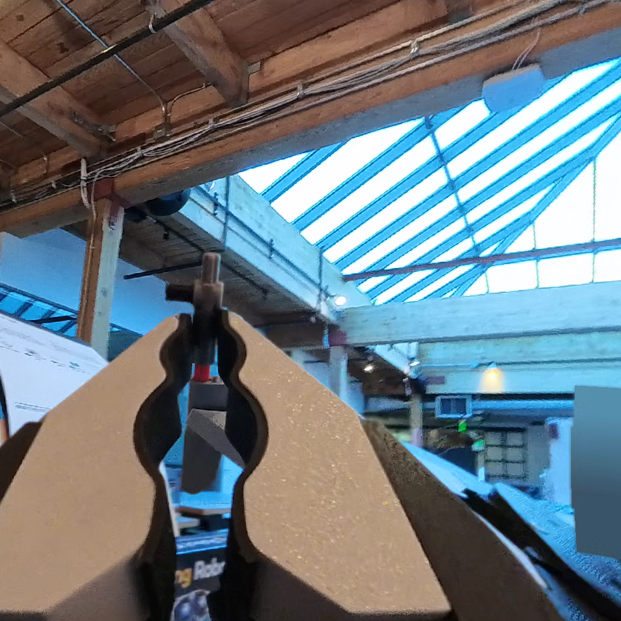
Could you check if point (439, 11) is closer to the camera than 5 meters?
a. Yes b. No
a. Yes

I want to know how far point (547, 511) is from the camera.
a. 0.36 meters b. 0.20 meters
b. 0.20 meters

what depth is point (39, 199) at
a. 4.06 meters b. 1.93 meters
a. 4.06 meters

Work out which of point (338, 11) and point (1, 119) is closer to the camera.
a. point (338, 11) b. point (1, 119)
a. point (338, 11)

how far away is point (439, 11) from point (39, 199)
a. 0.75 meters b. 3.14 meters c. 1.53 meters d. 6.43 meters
b. 3.14 meters

